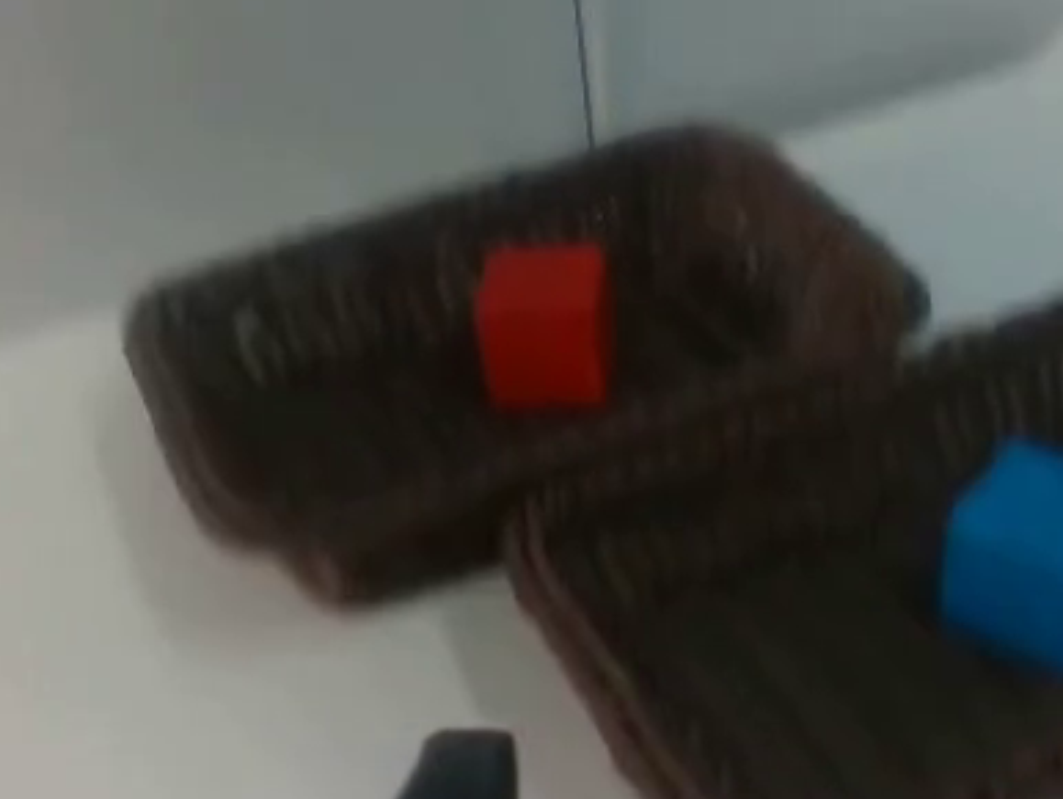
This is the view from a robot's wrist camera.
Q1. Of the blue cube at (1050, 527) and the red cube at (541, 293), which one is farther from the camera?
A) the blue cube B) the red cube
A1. B

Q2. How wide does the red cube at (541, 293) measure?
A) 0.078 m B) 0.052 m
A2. B

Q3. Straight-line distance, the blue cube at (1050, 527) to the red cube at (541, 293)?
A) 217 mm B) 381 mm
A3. A

